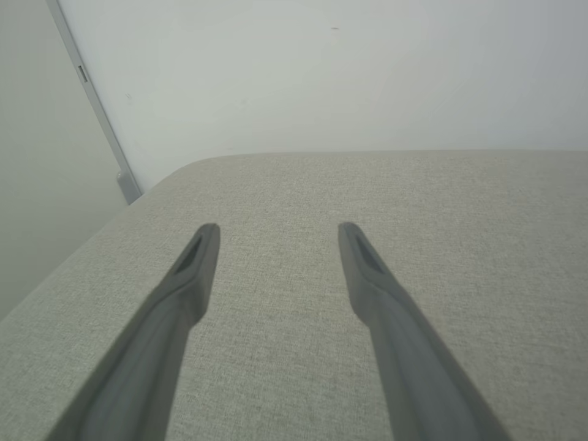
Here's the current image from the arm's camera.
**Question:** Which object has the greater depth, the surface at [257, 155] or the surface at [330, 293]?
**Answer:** It's the surface at [257, 155].

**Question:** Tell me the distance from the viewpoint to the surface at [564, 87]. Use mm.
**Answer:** The surface at [564, 87] sits about 485 millimetres away.

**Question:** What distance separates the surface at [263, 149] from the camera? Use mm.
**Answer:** That's 712 millimetres.

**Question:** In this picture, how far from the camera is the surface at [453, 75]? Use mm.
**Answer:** About 520 millimetres.

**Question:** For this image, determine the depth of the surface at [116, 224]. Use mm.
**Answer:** 392 millimetres or so.

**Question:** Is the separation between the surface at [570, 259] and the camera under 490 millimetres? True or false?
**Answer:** True

